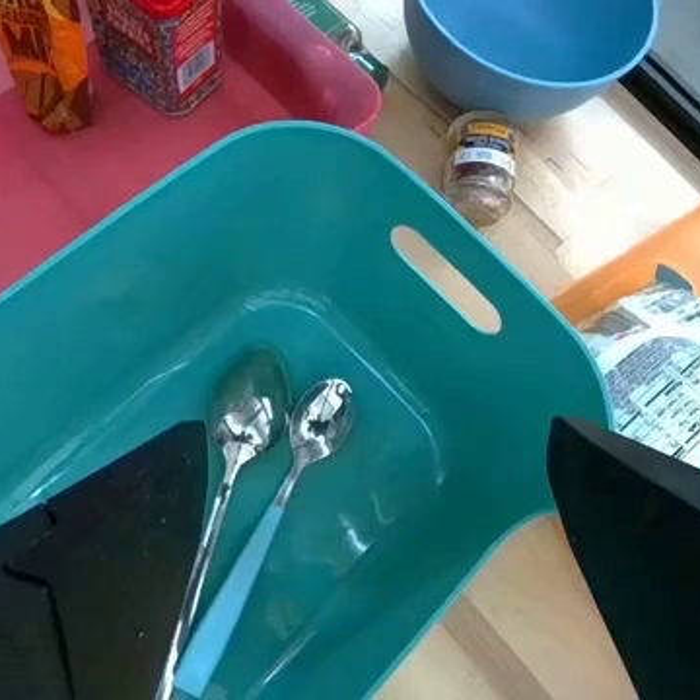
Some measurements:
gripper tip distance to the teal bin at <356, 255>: 197 mm
